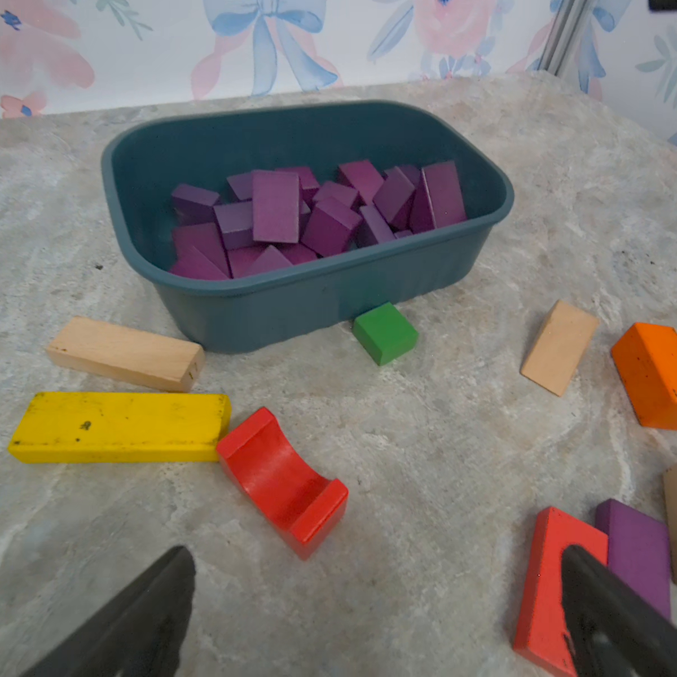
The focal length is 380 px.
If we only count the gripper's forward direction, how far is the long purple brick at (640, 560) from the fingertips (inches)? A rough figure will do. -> 2 in
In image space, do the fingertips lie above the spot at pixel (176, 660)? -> yes
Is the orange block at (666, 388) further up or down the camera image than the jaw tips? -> up
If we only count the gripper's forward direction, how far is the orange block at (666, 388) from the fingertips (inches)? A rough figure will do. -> 5 in
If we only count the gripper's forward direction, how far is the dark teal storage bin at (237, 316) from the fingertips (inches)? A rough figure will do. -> 5 in
